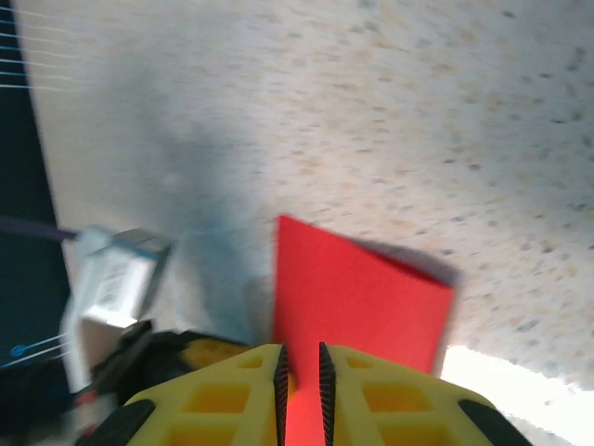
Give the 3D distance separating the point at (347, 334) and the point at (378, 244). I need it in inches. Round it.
2 inches
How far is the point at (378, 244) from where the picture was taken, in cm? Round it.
15 centimetres
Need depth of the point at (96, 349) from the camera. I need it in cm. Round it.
18 centimetres
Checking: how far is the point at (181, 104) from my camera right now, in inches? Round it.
9 inches
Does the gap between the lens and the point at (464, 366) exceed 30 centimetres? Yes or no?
No
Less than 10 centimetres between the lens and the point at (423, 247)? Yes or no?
No
